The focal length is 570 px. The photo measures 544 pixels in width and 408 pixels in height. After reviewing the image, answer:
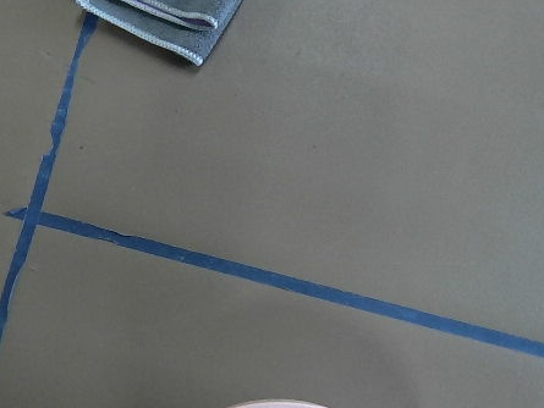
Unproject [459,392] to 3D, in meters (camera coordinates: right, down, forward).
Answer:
(0.133, 0.134, 0.406)

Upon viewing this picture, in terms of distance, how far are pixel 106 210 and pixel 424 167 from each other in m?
0.235

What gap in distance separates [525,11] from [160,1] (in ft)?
0.891

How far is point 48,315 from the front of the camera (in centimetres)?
40.1

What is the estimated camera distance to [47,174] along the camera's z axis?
410mm

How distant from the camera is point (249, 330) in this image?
1.327ft

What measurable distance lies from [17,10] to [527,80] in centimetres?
38.5

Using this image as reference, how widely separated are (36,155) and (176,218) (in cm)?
11.4

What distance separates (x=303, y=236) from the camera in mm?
412

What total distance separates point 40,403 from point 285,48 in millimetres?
314

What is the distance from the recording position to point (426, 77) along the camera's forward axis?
42.6 cm

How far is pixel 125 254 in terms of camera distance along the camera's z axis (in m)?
0.406

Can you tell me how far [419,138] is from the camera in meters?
0.422

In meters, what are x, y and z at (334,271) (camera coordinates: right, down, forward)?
(0.045, 0.049, 0.411)

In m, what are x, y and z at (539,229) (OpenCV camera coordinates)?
(0.194, 0.018, 0.419)

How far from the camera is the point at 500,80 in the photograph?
428 millimetres

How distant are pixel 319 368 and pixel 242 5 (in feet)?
0.899

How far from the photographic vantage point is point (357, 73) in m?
0.425
